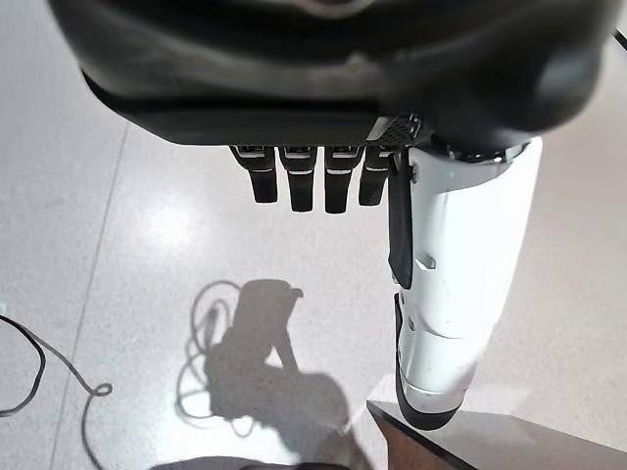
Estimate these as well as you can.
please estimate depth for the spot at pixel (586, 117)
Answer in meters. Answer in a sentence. In this image, the depth of the spot at pixel (586, 117) is roughly 0.950 m.
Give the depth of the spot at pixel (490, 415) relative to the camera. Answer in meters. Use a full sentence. The distance from the camera to the spot at pixel (490, 415) comes out to 0.547 m.
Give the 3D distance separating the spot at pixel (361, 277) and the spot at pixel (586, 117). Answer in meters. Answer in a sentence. The segment joining the spot at pixel (361, 277) and the spot at pixel (586, 117) has a length of 0.900 m.
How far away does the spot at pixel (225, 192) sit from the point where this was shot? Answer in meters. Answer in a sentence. Seen from the camera, the spot at pixel (225, 192) lies at a depth of 0.613 m.
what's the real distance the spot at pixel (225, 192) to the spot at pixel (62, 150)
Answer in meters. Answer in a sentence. The spot at pixel (62, 150) lies at a distance from the spot at pixel (225, 192) of about 0.299 m.
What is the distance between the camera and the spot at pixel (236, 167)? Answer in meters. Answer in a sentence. Seen from the camera, the spot at pixel (236, 167) lies at a depth of 0.641 m.
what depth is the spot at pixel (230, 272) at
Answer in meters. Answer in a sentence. The depth at the spot at pixel (230, 272) is 0.550 m.
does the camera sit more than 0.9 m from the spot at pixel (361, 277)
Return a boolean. false
